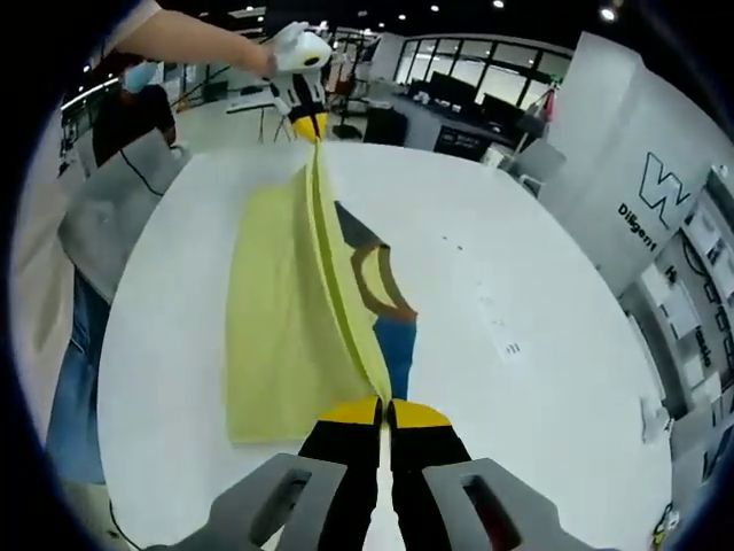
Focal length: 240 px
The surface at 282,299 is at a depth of 27.0 centimetres.
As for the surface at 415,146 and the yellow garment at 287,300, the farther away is the surface at 415,146.
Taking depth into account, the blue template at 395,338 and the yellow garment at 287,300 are 13.3 centimetres apart.
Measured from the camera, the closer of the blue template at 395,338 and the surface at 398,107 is the blue template at 395,338.
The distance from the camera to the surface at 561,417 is 24.6 centimetres.
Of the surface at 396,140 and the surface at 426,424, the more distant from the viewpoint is the surface at 396,140.
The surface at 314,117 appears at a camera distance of 28.8 centimetres.
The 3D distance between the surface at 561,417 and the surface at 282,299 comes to 42.3 centimetres.
